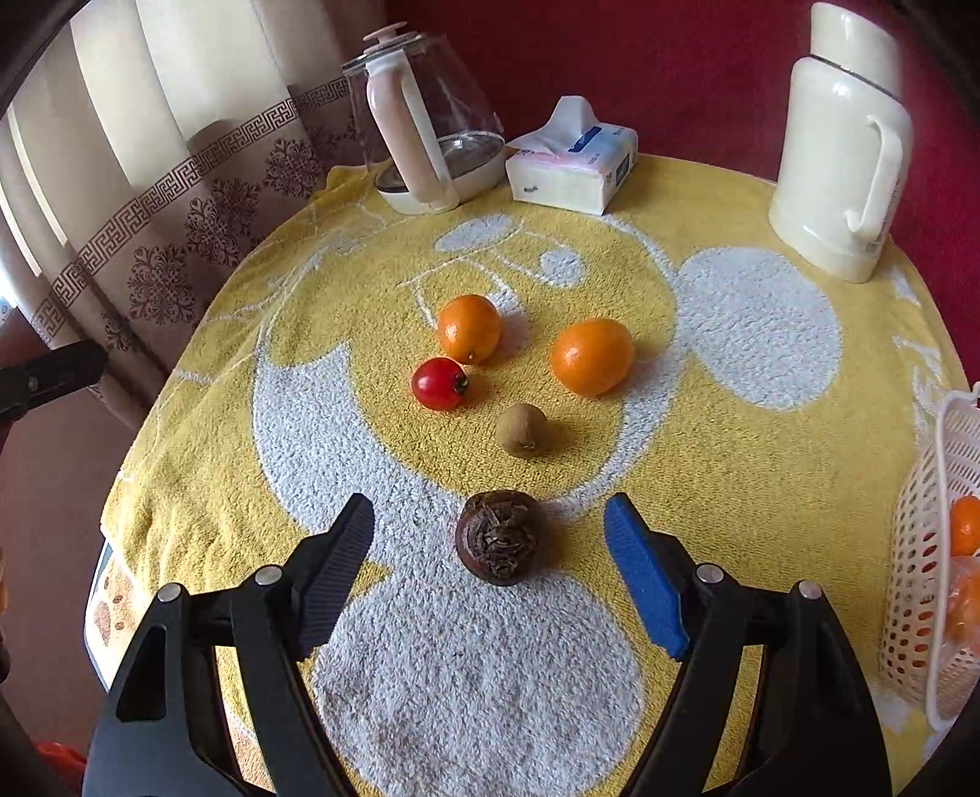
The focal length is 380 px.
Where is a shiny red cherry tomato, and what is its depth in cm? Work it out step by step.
Position in the image: (440, 383)
Edges: (419, 367), (461, 401)
Span in the image = √((461 − 419)² + (401 − 367)²) = 54 px
Real span ≈ 2.9 cm
Depth = focal length × real span ÷ span in the image = 380 × 2.9 ÷ 54 = 20.4 cm
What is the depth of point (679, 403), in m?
0.181
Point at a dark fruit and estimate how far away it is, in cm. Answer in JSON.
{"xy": [501, 524], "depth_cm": 14.5}
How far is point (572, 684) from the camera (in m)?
0.122
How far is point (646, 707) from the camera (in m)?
0.108
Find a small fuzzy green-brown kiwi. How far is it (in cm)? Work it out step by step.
Position in the image: (522, 427)
Edges: (519, 456), (522, 402)
Span in the image = √((522 − 519)² + (456 − 402)²) = 54 px
Real span ≈ 2.5 cm
Depth = focal length × real span ÷ span in the image = 380 × 2.5 ÷ 54 = 17.6 cm
